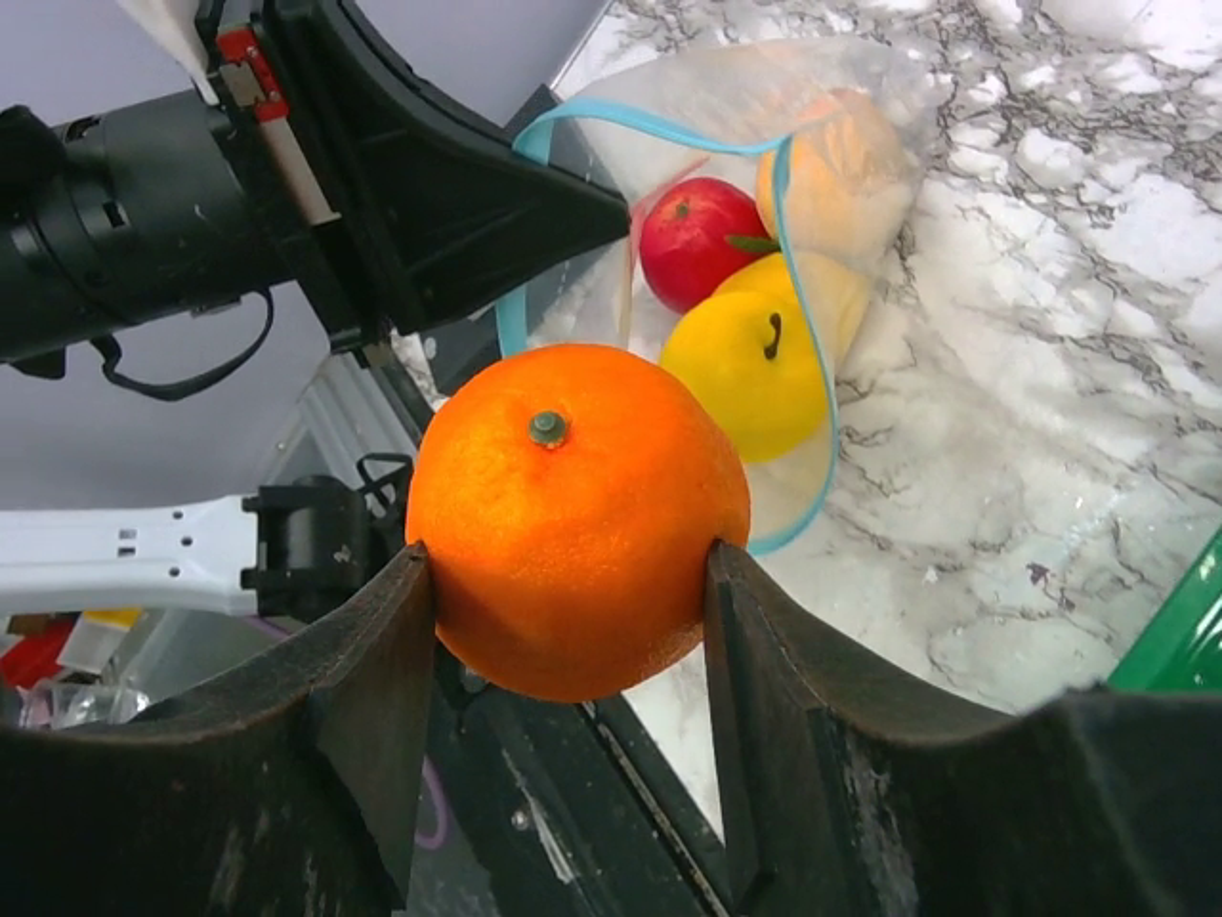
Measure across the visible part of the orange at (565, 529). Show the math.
Real size: about 6.9 cm
Edge pixels: (493, 683), (644, 361)
Size in pixels = sqrt((644 - 493)^2 + (683 - 361)^2) = 356 px
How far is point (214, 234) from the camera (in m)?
0.202
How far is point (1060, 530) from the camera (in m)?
0.329
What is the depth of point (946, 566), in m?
0.354
